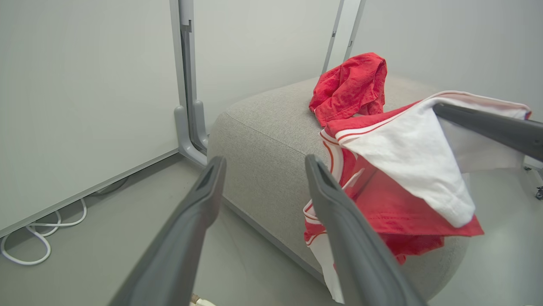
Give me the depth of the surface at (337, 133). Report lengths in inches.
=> Seen from the camera, the surface at (337, 133) lies at a depth of 8.7 in.
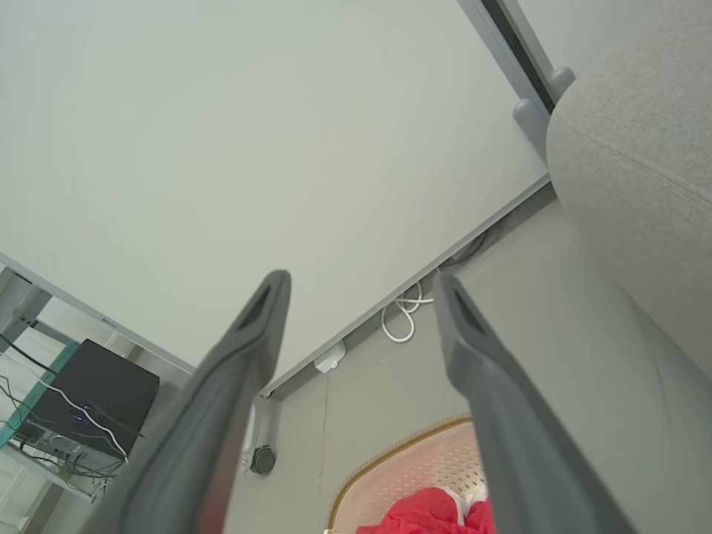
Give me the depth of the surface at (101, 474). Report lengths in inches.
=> Seen from the camera, the surface at (101, 474) lies at a depth of 66.4 in.
